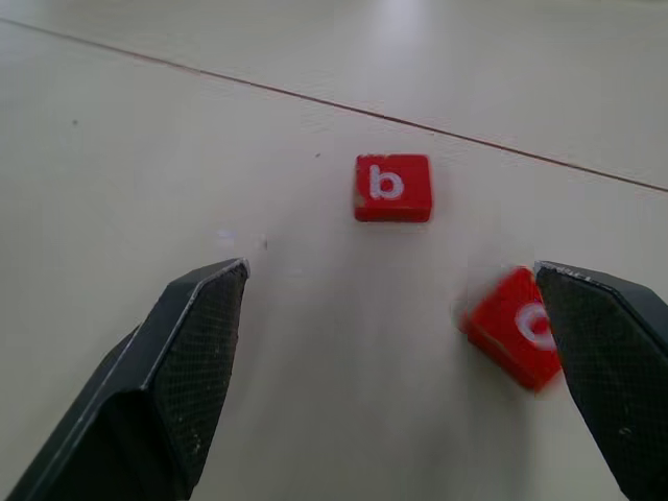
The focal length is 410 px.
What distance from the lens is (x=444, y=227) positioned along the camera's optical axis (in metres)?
0.163

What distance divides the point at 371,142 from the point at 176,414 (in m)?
0.159

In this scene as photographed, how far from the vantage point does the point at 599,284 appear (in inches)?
3.00

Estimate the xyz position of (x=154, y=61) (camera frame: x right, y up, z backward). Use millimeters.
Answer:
(-107, 116, -252)

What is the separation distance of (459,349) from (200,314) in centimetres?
9.0

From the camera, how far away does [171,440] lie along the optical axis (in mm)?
61

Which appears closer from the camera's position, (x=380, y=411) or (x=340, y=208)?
(x=380, y=411)

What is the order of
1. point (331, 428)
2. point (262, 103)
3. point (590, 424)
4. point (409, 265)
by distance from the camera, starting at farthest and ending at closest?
point (262, 103), point (409, 265), point (331, 428), point (590, 424)

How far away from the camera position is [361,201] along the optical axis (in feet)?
0.532

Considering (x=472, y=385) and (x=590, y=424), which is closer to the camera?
(x=590, y=424)

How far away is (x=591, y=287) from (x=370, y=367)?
7.0cm

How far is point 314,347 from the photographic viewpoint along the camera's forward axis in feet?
0.432

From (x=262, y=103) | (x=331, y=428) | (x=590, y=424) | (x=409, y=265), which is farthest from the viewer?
(x=262, y=103)

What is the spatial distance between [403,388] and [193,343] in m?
0.077

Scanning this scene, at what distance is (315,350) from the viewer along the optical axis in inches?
5.16

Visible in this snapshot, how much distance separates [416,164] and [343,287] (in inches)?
2.51

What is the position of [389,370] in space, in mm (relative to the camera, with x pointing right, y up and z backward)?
(19, -37, -129)

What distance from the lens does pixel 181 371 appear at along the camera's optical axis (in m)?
0.064

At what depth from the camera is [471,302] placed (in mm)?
142

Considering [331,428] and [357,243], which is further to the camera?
[357,243]

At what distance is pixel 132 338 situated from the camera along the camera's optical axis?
64 mm

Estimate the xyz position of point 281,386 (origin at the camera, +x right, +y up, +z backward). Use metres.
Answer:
(-0.014, -0.040, -0.121)

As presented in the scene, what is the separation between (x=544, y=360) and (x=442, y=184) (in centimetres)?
8.5
